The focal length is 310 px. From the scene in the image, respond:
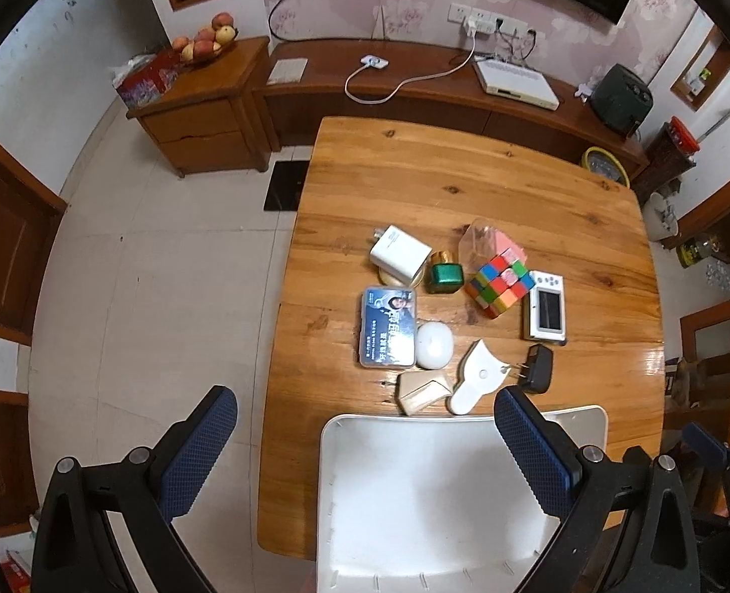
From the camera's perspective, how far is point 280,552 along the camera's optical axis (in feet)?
0.891

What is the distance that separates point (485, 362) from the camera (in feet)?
1.070

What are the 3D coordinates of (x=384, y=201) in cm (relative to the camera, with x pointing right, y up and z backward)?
(2.6, 12.7, -40.0)

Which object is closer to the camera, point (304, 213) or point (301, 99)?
point (304, 213)

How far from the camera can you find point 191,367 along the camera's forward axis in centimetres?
95.0

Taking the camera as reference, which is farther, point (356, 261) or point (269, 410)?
point (356, 261)

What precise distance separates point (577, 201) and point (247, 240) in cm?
104.7

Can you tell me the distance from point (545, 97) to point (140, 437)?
2.029 m

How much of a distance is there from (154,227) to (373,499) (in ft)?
4.422

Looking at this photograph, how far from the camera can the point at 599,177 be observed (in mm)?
441

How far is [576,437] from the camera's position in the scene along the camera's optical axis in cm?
28.5

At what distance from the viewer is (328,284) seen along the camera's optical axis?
1.200 feet

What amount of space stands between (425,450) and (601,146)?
53.23 inches

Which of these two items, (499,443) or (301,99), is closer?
(499,443)

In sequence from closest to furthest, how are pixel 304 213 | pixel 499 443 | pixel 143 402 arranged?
pixel 499 443 < pixel 304 213 < pixel 143 402

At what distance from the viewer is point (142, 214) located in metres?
1.123

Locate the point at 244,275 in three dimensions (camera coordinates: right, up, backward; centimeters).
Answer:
(-43.4, 7.6, -104.8)

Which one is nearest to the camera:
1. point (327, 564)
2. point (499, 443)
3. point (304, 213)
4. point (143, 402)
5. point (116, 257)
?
point (327, 564)

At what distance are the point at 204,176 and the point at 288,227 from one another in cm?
52.5

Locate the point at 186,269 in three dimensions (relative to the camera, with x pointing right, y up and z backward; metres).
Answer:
(-0.692, 0.106, -1.051)

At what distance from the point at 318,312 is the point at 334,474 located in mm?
189

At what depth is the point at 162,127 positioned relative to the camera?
84.7 cm

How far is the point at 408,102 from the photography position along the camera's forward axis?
0.916 meters
